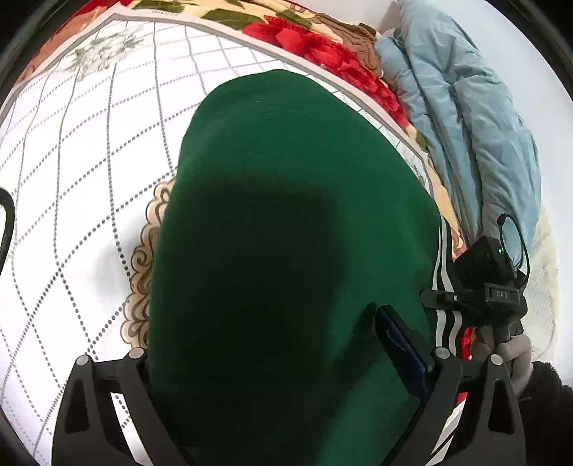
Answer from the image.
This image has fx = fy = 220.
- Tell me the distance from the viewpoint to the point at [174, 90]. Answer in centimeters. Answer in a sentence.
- The point at [174, 90] appears at a camera distance of 16.8 cm.
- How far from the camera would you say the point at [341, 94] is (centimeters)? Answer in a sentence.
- From where the picture was taken, the point at [341, 94] is about 33.4 cm away.
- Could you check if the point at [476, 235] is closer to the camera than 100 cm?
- yes
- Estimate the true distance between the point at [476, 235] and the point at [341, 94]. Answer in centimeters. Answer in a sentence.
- The point at [341, 94] lies at a distance from the point at [476, 235] of about 50.9 cm.
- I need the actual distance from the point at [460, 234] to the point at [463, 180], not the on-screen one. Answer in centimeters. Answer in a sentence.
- The Euclidean distance from the point at [460, 234] to the point at [463, 180] measures 15.4 cm.
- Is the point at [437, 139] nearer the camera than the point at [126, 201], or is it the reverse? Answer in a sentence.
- Checking the point at [437, 139] against the point at [126, 201], the one with less depth is the point at [126, 201].
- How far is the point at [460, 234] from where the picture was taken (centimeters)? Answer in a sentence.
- By my estimate, the point at [460, 234] is 48.9 cm from the camera.
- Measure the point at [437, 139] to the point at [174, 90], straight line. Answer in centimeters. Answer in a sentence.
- The direct distance between the point at [437, 139] and the point at [174, 90] works out to 59.9 cm.
